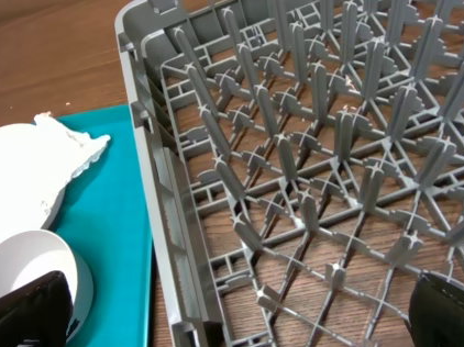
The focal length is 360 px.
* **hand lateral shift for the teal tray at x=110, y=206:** Left by 14.2 cm.
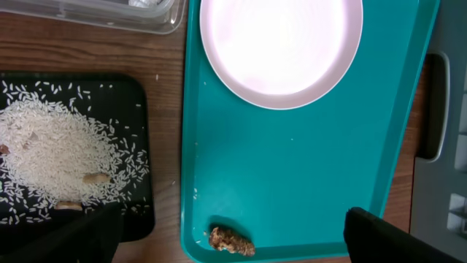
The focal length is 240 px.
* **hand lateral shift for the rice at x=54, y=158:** Left by 19.9 cm.
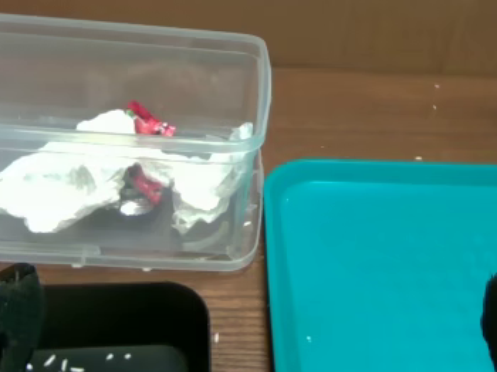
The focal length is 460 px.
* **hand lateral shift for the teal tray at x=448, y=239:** Right by 14.0 cm.
